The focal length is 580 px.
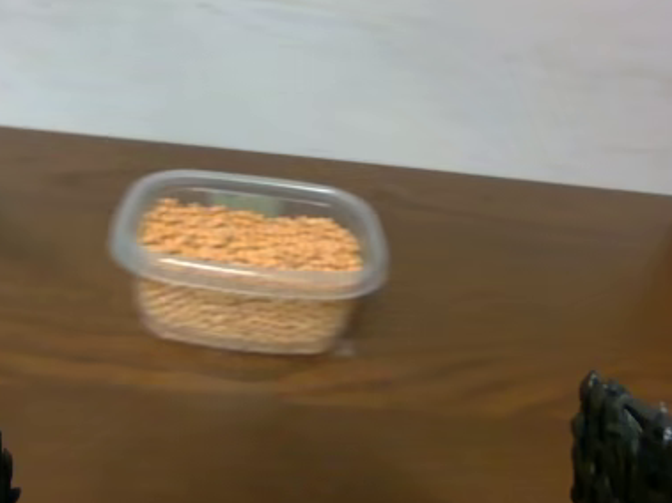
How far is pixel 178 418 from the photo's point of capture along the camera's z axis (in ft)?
0.982

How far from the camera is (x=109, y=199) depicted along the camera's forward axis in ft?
1.560

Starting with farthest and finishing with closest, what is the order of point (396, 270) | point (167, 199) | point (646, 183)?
1. point (646, 183)
2. point (396, 270)
3. point (167, 199)

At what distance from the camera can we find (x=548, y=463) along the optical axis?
0.326 m

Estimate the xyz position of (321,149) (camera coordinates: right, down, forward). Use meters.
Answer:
(-0.016, -0.108, 0.613)

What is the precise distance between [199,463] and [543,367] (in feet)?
0.772

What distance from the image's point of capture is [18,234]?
41.0 centimetres

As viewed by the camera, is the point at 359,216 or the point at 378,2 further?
the point at 378,2

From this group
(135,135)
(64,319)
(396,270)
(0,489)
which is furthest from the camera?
(135,135)

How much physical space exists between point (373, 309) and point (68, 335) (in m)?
0.204

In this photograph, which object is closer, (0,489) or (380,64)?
(0,489)

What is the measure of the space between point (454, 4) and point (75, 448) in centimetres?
49.5

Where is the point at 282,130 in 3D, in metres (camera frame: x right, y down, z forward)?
(-0.056, -0.126, 0.596)

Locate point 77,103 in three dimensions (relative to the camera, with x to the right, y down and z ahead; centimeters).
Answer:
(-26.1, -15.0, 55.4)

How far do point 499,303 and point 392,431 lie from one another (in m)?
0.167

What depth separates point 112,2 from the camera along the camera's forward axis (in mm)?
508

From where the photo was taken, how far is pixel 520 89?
0.607 m

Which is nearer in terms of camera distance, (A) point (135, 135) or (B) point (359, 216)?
(B) point (359, 216)

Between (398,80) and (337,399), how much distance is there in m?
0.362

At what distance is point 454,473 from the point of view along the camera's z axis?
1.008 ft

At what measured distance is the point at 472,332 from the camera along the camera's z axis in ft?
1.355

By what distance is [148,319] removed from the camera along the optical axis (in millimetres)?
340

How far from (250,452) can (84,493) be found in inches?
3.22
